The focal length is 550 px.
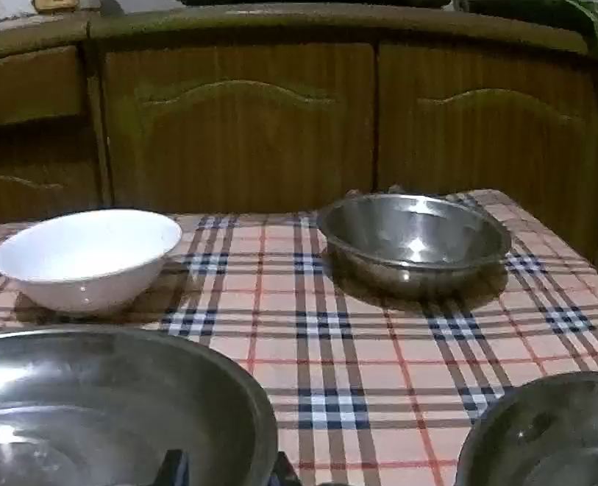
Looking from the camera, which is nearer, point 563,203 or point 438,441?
point 438,441

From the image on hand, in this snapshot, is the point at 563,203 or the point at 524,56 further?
the point at 563,203

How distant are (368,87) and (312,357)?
46.6cm

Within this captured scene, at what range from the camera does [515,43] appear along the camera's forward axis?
0.69 meters

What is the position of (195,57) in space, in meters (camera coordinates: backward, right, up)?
(-0.707, -0.132, 0.254)

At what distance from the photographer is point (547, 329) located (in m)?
0.39

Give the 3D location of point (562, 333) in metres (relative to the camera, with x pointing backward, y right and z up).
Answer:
(-0.391, 0.208, -0.062)

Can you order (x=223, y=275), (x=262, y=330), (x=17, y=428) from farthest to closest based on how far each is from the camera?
(x=223, y=275) → (x=262, y=330) → (x=17, y=428)

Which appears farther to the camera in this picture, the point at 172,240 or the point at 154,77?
the point at 154,77

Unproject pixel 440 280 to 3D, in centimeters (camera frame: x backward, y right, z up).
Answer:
(-42.3, 11.2, -2.7)

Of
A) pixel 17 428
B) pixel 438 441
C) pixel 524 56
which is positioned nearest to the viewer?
pixel 17 428

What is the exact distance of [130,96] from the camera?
72.3 cm

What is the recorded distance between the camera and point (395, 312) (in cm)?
42.6

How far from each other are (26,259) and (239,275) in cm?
18.4

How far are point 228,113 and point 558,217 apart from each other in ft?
1.66

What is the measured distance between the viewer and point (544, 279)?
47.3 cm

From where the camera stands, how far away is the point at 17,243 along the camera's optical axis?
0.42 meters

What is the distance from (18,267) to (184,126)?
38.9 cm

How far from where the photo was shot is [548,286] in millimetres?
459

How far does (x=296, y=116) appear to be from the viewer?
734 millimetres

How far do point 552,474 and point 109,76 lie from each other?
2.312ft

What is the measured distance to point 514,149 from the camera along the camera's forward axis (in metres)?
0.74

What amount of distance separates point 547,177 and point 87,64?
2.213 feet
